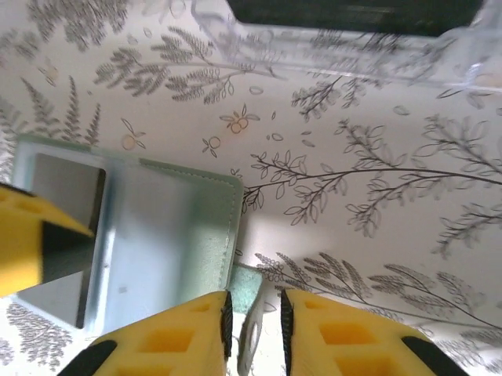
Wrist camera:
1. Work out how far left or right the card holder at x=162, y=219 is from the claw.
Left: 4.6 centimetres.
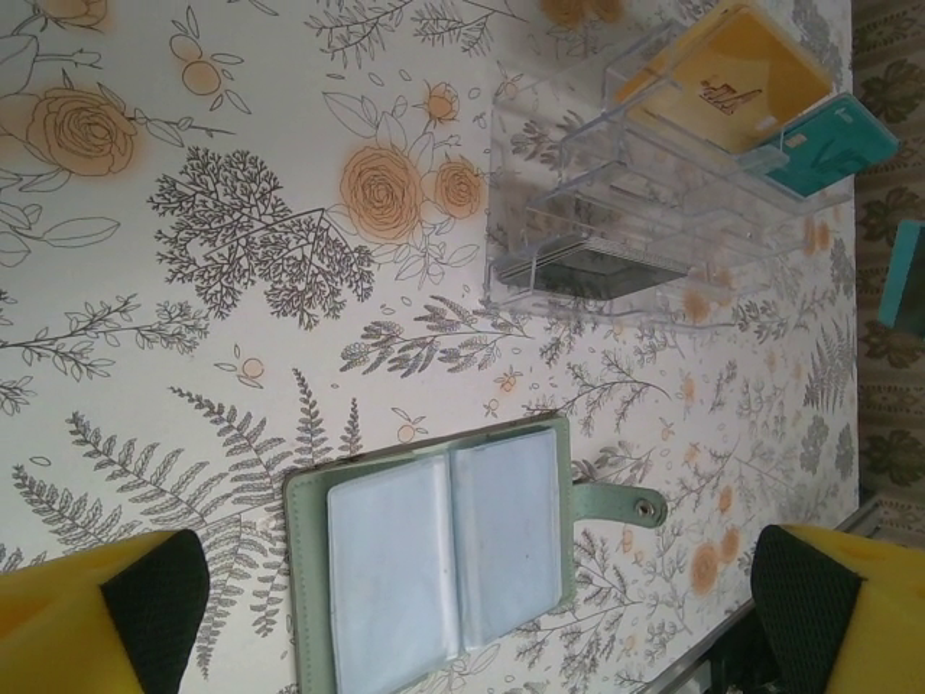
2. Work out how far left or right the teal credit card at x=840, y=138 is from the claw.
Right: 18.8 centimetres.
